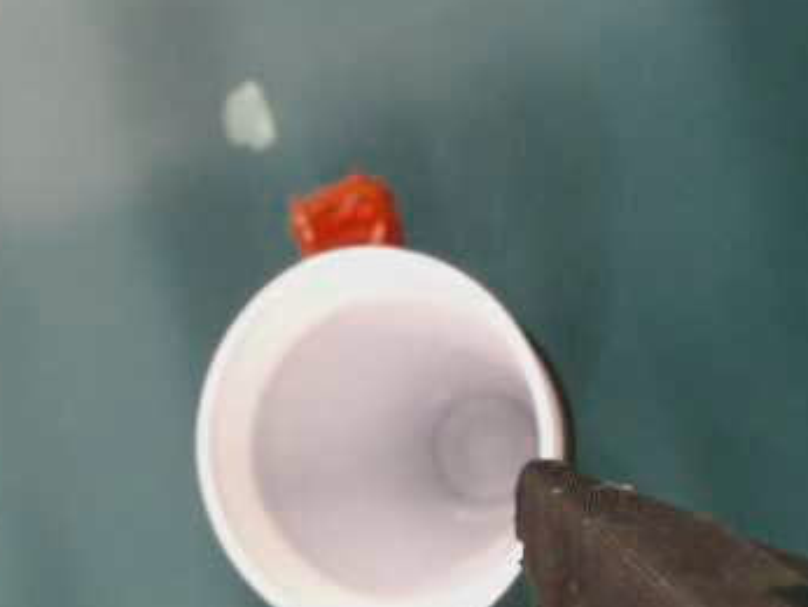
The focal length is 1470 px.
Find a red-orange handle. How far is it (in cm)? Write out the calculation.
Pixel: (349, 213)
Opposite edges: (289, 219), (396, 208)
Span in pixels = √((396 - 289)² + (219 - 208)²) = 108 px
Physical span ≈ 2.4 cm
Distance = focal length · physical span / span in pixels = 1470 · 2.4 / 108 = 32.7 cm
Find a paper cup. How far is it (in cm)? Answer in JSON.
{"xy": [377, 442], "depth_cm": 35.6}
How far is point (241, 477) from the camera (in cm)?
32.0
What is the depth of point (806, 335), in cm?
37.3
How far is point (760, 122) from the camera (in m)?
0.38
